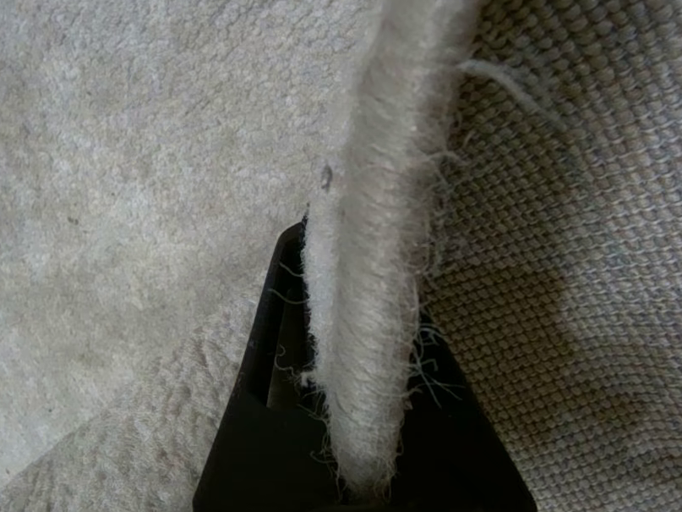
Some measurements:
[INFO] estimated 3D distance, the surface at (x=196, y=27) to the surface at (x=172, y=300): 12.7 centimeters
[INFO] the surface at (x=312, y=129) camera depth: 19.8 centimeters
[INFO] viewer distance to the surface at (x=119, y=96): 22.6 centimeters
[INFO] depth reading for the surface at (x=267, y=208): 22.2 centimeters
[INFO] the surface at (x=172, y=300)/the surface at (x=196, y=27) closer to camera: the surface at (x=196, y=27)
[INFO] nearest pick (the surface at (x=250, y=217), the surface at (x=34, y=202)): the surface at (x=250, y=217)
